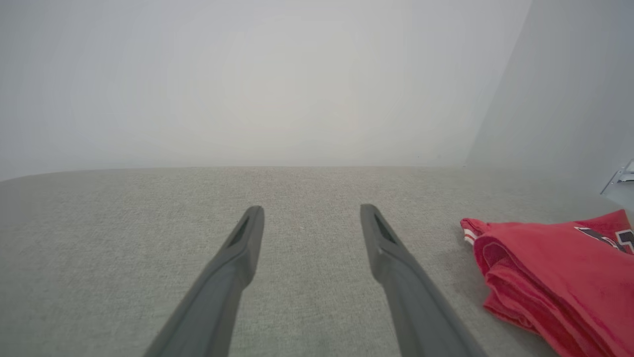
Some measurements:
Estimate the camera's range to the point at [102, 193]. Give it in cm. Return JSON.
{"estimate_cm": 28.8}
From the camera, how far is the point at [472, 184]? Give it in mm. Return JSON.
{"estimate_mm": 389}
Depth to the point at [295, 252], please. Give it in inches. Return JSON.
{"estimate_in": 8.8}
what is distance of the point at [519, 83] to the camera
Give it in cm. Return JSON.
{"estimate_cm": 57.8}
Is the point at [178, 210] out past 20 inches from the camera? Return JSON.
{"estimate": false}
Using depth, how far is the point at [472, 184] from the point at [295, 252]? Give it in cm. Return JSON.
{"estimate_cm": 32.6}
